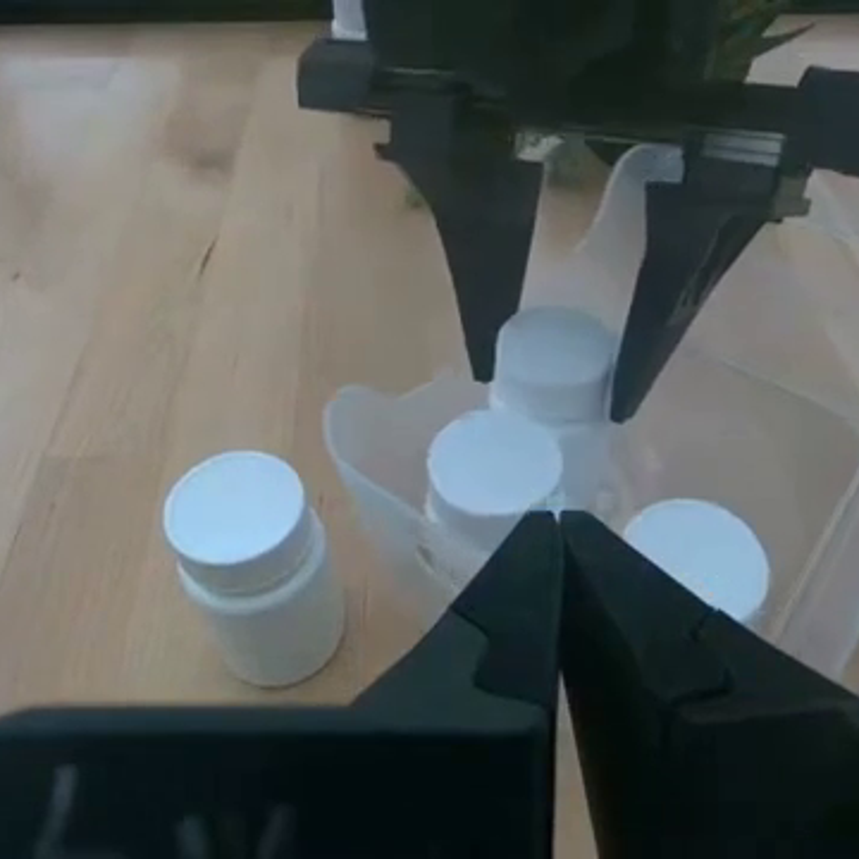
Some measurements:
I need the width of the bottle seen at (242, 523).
0.038 meters
